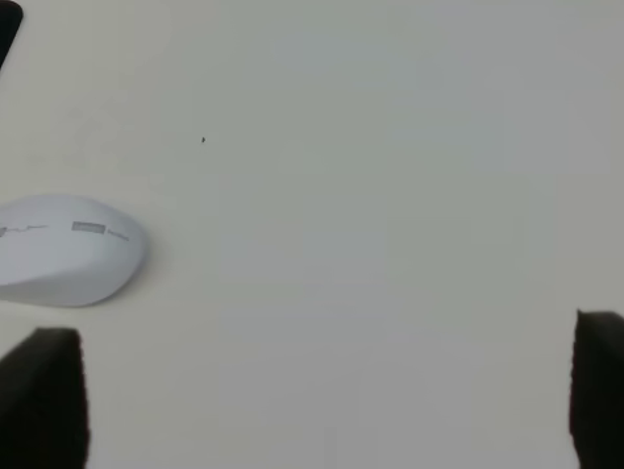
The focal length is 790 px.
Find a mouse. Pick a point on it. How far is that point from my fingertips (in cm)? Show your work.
Where the fingertips would meet: at (331, 361), depth ≈ 12.0 cm
Mouse: at (50, 250), depth ≈ 38.5 cm
Forward = object depth - fingertip depth = 38.5 - 12.0 = 26.5 cm
Right of the fingertips ≈ -12.5 cm
Down from the fingertips ≈ 1.4 cm
Total distance = √(forward² + right² + down²) = √(26.5² + (-12.5)² + 1.4²) = 29.3 cm
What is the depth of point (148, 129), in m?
0.506
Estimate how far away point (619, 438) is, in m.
0.102
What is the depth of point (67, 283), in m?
0.389
